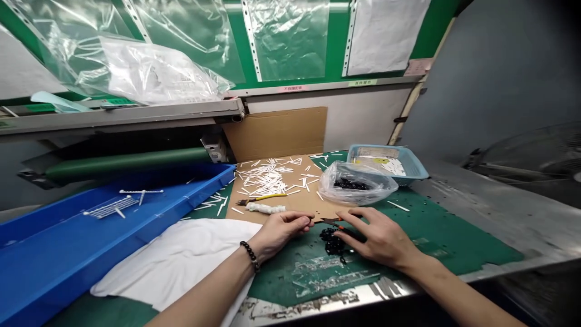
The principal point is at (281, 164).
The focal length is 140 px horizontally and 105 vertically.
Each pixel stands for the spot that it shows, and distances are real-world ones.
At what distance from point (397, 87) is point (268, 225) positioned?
80.6 cm

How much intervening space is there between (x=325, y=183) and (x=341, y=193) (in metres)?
0.057

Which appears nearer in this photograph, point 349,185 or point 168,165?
point 349,185

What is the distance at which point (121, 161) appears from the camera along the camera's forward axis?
1.472 ft

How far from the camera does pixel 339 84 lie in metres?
0.518

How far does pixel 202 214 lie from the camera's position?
16.26 inches

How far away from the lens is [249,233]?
1.073ft

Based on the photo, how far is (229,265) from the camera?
23.4 cm

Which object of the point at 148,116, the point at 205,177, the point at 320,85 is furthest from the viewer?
the point at 205,177

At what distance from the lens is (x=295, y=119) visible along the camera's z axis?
1.935ft

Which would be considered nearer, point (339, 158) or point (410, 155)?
point (410, 155)

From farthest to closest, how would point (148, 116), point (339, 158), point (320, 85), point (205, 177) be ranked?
point (339, 158), point (205, 177), point (320, 85), point (148, 116)

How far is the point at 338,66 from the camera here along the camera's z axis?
0.480 metres

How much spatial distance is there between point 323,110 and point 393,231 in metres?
0.558

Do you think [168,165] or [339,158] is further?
[339,158]

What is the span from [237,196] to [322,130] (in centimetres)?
51.2

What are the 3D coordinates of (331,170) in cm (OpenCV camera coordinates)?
(15.6, 2.7, 45.5)

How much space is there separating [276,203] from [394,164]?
51.7cm

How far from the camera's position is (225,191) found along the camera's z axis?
1.656 ft

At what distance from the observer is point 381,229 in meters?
0.248

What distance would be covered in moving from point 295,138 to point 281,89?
248mm

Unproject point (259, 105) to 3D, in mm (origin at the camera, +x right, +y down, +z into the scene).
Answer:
(-86, -305, 558)

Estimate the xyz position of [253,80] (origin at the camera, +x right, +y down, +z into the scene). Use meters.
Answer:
(-0.092, -0.361, 0.469)
